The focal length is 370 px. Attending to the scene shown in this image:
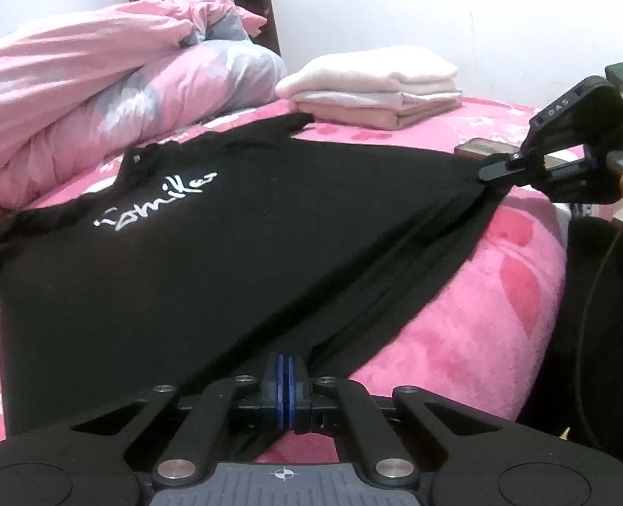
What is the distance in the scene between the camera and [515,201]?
0.291 m

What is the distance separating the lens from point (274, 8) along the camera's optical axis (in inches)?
72.52

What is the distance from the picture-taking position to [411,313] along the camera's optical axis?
0.653ft

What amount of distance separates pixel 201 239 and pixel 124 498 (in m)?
0.269

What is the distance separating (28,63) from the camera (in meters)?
0.416

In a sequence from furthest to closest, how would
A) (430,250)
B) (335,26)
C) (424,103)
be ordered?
(335,26) > (424,103) > (430,250)

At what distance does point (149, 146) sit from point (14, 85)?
27.8 centimetres

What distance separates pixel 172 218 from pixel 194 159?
17.9 centimetres

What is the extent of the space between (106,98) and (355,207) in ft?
1.966

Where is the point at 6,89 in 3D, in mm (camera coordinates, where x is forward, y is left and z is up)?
(395, 482, 278)

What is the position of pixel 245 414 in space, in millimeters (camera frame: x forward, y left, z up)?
(98, 19, -47)

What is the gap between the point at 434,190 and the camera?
313 mm

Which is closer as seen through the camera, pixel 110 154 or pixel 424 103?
pixel 424 103

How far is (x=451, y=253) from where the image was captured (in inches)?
9.41

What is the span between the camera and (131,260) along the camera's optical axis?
0.951 feet

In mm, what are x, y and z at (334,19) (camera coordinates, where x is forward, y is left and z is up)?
(1605, -135, 1192)

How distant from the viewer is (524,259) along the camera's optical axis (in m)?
0.236

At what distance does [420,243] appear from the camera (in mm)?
252

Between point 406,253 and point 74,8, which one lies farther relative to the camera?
point 74,8

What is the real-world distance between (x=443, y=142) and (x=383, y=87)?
13.5 cm

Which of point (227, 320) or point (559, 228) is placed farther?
point (559, 228)

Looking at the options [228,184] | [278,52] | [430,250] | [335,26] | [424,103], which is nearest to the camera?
[430,250]

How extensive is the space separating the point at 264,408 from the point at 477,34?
153.0 cm
